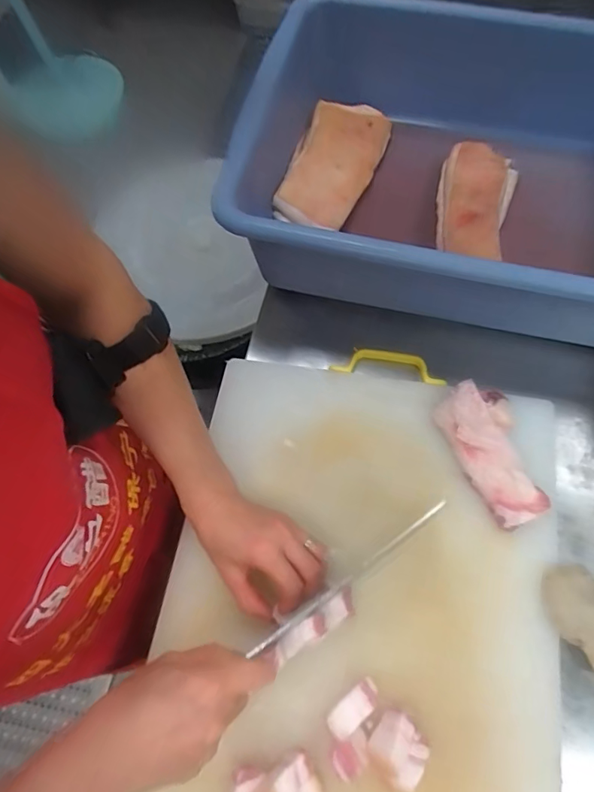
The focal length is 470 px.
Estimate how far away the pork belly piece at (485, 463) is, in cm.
46.2
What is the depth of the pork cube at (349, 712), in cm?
38.4
